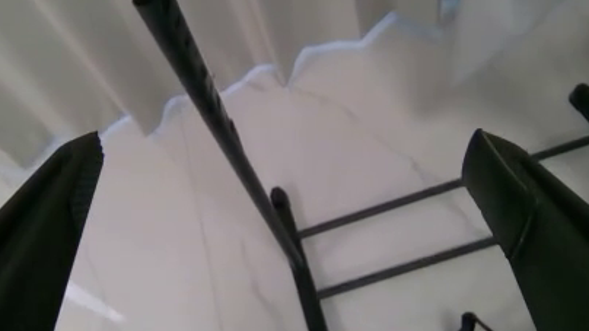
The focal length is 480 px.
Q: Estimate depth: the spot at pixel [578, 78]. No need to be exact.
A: ~115 cm.
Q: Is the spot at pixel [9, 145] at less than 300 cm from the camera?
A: Yes.
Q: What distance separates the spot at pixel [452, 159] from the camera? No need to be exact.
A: ~109 cm.
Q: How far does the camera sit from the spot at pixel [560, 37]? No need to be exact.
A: ~122 cm.
